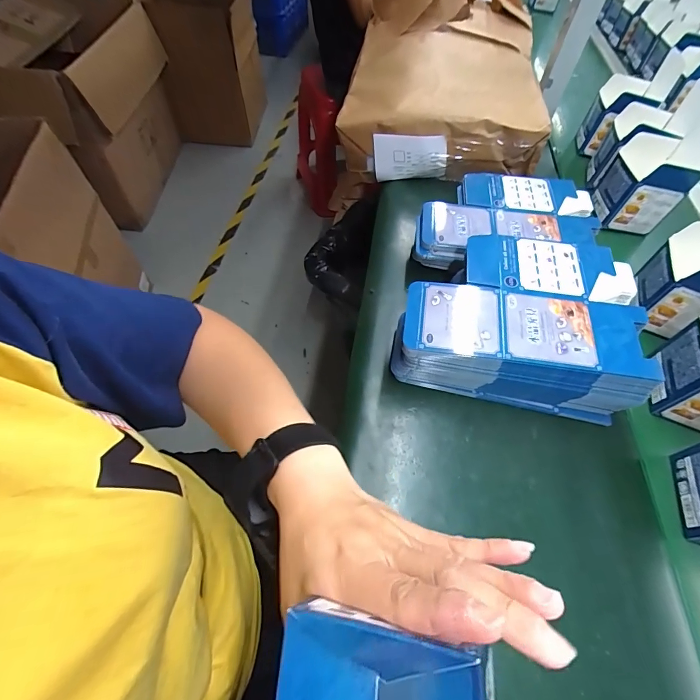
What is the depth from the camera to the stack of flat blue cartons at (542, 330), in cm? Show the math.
Edge pixels: (398, 321), (663, 376)
True size across the view ≈ 31.1 cm
Size in the image = √((663 − 398)² + (376 − 321)²) = 271 px
Focal length ≈ 380 px
Distance = focal length × true size / size in the image = 380 × 31.1 / 271 = 43.6 cm
